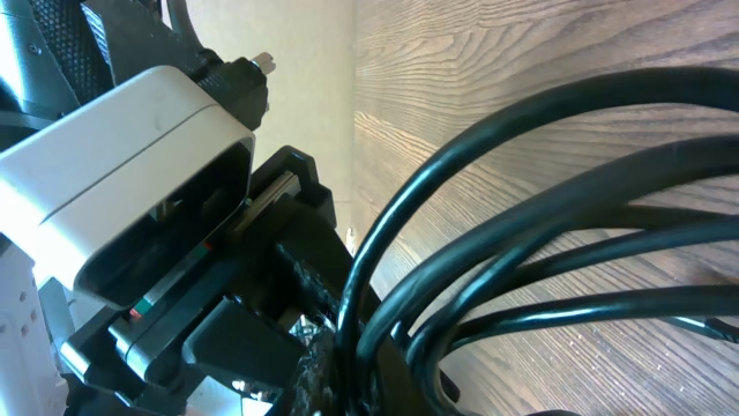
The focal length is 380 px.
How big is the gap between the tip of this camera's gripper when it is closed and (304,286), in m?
0.036

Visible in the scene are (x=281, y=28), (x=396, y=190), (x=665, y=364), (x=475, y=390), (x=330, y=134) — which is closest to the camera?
(x=665, y=364)

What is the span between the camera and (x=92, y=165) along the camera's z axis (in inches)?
2.49

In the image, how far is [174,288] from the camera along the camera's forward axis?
113 mm

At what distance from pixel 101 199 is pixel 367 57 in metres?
0.708

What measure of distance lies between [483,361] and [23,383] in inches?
13.76

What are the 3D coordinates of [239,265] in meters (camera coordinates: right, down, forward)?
(-0.040, 0.019, 0.119)

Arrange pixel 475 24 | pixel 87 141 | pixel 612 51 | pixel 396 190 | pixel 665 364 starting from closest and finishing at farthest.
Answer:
pixel 87 141 < pixel 665 364 < pixel 612 51 < pixel 475 24 < pixel 396 190

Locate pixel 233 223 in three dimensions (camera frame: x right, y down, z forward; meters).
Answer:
(-0.045, 0.006, 0.129)

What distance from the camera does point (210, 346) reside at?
10.4 cm

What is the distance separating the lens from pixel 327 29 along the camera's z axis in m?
0.826

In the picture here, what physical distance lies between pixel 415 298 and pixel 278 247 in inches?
2.41

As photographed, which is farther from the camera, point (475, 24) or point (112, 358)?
point (475, 24)

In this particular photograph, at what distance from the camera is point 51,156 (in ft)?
0.202

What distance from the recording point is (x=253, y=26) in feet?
2.587

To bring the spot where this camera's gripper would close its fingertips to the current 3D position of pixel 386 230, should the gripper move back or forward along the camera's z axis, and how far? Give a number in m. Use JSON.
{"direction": "back", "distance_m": 0.019}

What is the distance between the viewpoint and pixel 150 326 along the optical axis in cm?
10.6

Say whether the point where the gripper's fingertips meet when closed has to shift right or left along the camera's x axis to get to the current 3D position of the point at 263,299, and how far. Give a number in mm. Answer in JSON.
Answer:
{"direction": "left", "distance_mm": 35}

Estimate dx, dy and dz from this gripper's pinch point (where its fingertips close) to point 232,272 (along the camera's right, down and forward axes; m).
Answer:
(-0.041, -0.014, 0.022)

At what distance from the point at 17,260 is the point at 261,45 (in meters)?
0.719

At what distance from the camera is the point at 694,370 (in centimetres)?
17.9

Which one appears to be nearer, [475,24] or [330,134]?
[475,24]

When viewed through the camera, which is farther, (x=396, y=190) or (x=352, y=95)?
(x=352, y=95)

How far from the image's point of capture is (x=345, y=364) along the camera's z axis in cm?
8.3

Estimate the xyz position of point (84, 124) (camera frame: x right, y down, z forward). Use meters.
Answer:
(-0.049, -0.014, 0.065)
